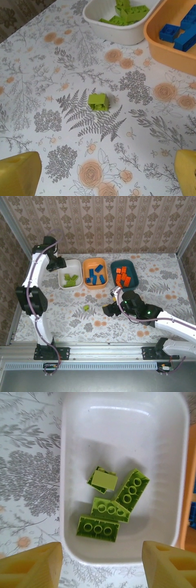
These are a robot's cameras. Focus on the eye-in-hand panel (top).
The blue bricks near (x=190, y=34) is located 31.9 centimetres from the end effector's fingertips.
